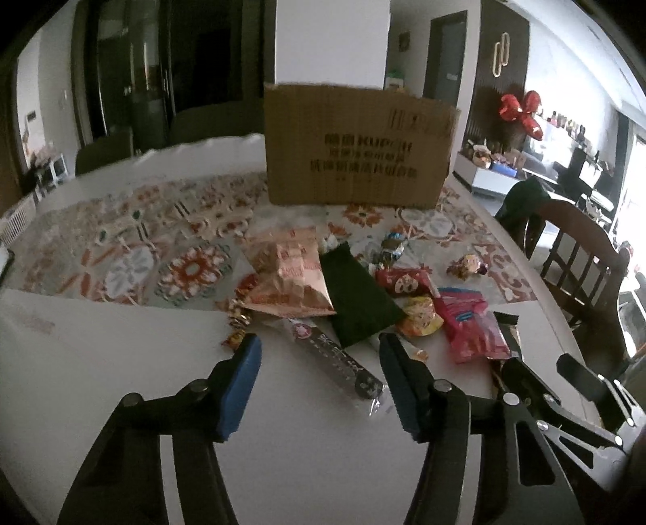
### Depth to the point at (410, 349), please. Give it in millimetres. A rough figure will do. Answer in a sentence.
It's about 163 mm away.

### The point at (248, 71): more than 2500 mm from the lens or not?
No.

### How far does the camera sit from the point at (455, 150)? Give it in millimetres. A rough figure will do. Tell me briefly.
2042 mm, roughly.

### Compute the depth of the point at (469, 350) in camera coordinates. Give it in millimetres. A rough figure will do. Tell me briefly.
Close to 152 mm.

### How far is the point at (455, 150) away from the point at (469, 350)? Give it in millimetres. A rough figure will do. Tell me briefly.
About 2636 mm.

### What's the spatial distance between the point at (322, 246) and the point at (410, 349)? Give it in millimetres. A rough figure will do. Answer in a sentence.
It's about 125 mm.

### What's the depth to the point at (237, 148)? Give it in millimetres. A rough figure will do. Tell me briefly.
Maybe 512 mm.

